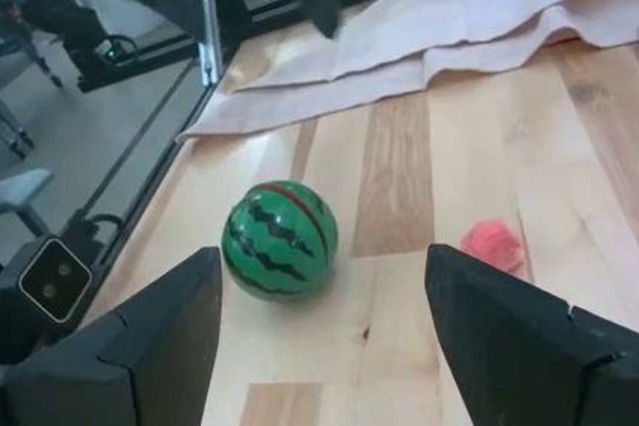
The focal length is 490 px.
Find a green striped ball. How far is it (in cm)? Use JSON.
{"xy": [278, 245], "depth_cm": 23.6}
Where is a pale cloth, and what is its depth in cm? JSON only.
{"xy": [476, 9], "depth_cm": 43.3}
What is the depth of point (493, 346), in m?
0.08
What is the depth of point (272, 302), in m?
0.27
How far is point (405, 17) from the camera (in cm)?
47.8
